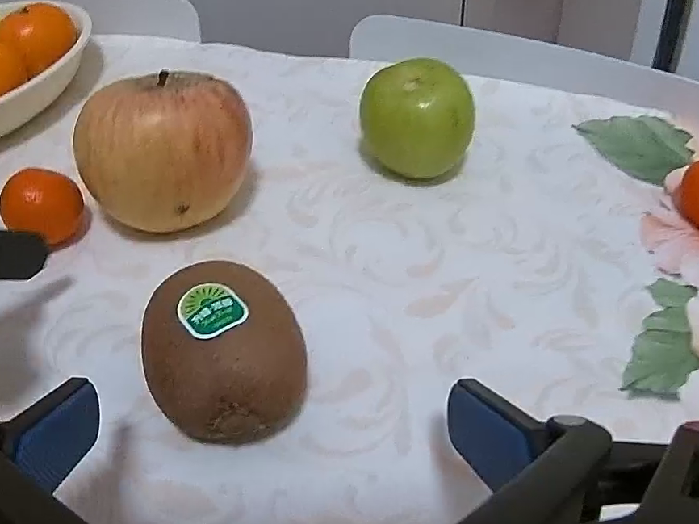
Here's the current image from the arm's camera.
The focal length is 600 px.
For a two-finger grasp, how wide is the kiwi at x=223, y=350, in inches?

It measures about 1.9 inches.

